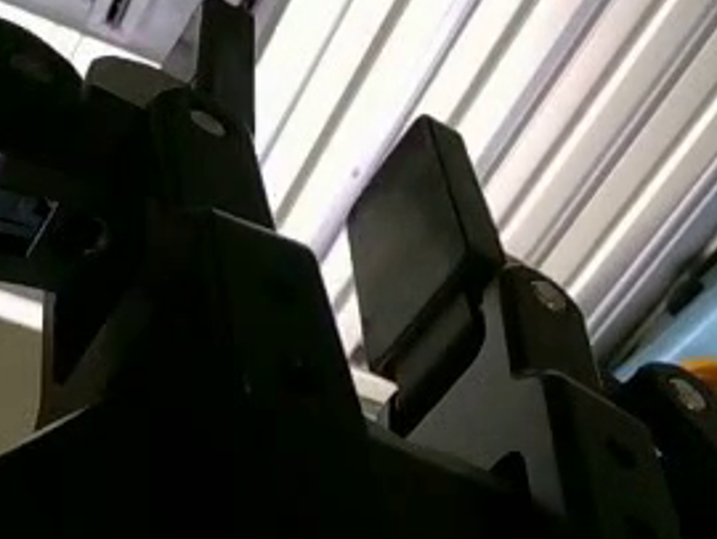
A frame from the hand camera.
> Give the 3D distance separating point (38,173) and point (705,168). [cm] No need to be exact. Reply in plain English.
approx 34 cm
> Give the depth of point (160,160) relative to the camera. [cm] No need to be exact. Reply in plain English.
Approximately 10 cm.
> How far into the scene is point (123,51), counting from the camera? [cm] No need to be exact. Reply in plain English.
About 35 cm from the camera.
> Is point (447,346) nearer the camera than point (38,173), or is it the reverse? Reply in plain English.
It looks like point (38,173) is nearer.
